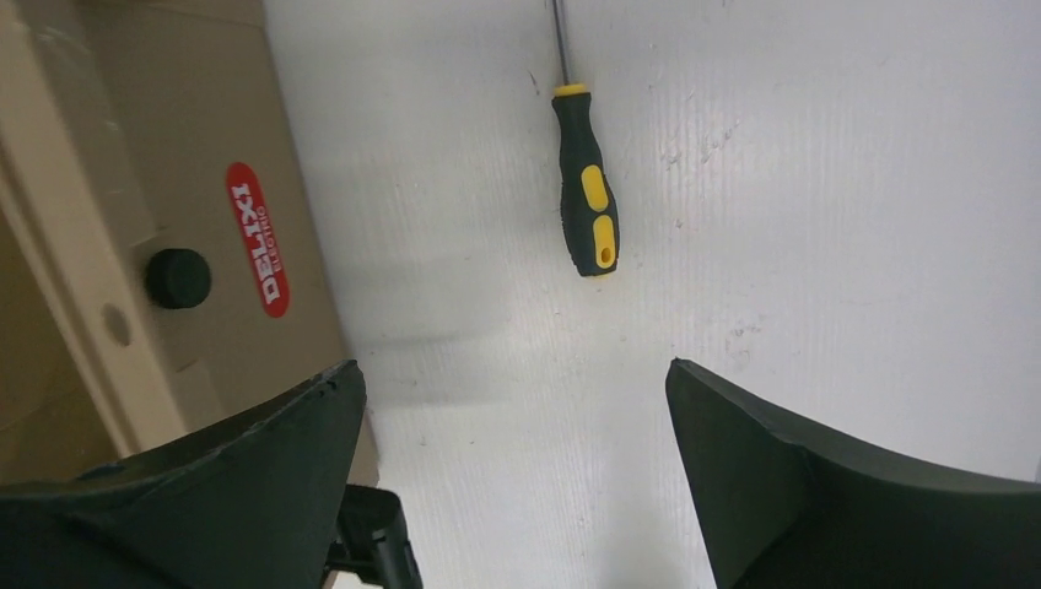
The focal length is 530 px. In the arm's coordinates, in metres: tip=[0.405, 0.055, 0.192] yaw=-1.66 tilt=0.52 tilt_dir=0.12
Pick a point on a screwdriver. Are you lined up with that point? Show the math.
Screwdriver: at (587, 199)
Going straight down, the gripper lands at: (551, 223)
Gap right in the picture ≈ 0.019 m
Gap up in the picture ≈ 0.019 m
Picture right, in the arm's axes = (cos(yaw), sin(yaw)) = (cos(-1.66), sin(-1.66)) = (-0.089, -0.996)
Picture up, in the arm's axes = (-sin(yaw), cos(yaw)) = (0.996, -0.089)
Move = gap right × picture right + gap up × picture up = 0.019 × (-0.089, -0.996) + 0.019 × (0.996, -0.089) = (0.017, -0.021) m
Goal = tip + move = (0.405, 0.055) + (0.017, -0.021) = (0.422, 0.034) m
Distance to move = √(0.017² + (-0.021)²) = 0.027 m
Lined up (within 0.02 m)? 0.027 ≥ 0.02, so no
